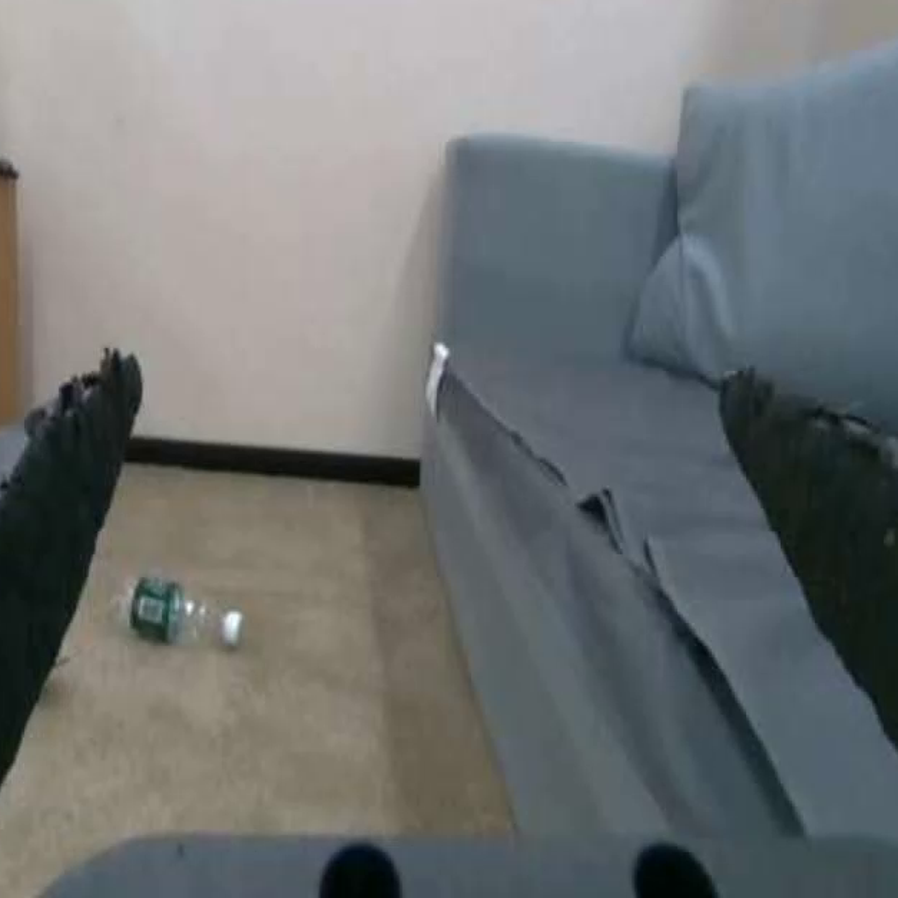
1. Find the distance between the bottle and the camera.
a. 961 mm
b. 624 mm
c. 1480 mm
a
2. What's the real length of the bottle, longest dimension?
a. 226 mm
b. 449 mm
c. 160 mm
d. 319 mm
c
